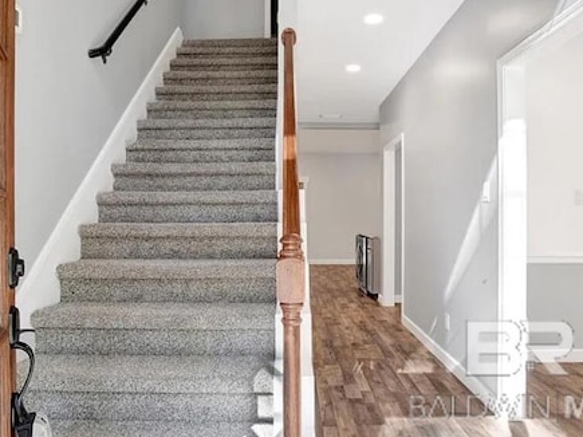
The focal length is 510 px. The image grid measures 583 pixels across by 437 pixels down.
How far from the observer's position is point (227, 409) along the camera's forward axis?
1.89 metres

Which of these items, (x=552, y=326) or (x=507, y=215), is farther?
(x=552, y=326)

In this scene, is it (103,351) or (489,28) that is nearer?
(103,351)

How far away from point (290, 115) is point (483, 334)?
2.08 m

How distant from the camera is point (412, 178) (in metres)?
5.11

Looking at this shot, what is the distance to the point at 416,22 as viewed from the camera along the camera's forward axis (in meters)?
3.86

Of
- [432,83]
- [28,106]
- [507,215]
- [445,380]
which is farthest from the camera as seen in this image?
[432,83]

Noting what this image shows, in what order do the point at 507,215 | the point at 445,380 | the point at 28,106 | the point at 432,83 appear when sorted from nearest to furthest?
the point at 28,106
the point at 507,215
the point at 445,380
the point at 432,83

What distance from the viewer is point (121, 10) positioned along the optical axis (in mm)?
3269

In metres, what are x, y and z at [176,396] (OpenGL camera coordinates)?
(-0.43, -0.66, -1.88)

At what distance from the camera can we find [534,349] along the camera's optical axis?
13.3 ft

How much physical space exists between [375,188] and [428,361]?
275 inches

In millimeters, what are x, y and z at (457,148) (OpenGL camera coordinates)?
(1216, 516, -3708)

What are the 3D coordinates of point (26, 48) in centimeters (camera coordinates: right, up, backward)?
(-107, 68, -201)

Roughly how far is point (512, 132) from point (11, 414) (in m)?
2.77

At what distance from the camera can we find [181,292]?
2355mm

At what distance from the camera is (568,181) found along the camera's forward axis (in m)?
4.08

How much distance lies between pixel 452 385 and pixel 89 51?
10.2 ft

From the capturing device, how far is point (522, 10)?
2676mm

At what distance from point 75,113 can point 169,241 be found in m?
0.81

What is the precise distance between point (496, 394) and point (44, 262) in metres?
2.57

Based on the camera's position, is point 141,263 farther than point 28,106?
Yes

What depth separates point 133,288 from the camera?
2.37 metres
